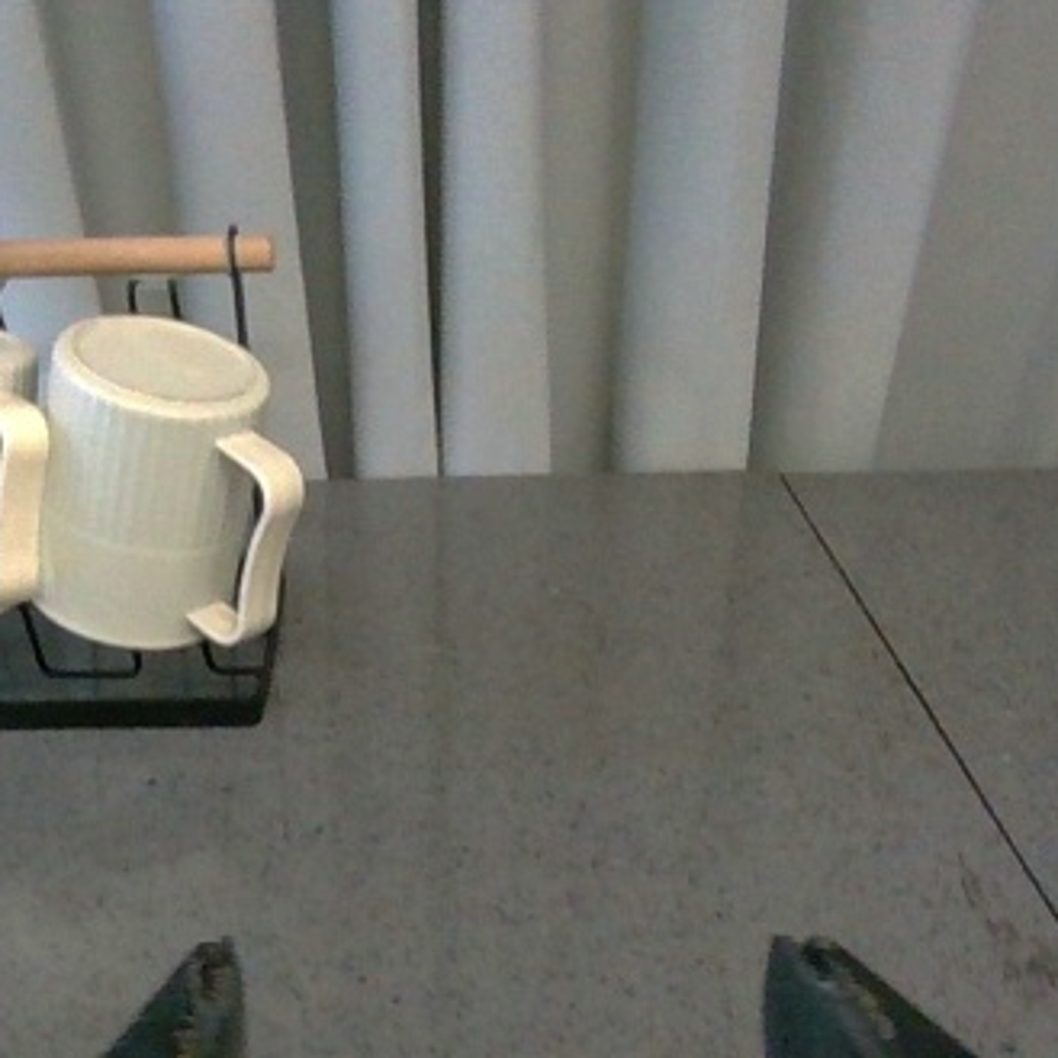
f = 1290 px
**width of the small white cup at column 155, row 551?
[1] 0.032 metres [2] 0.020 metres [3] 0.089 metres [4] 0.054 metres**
3

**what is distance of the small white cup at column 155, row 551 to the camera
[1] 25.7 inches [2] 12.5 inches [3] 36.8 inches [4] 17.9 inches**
4

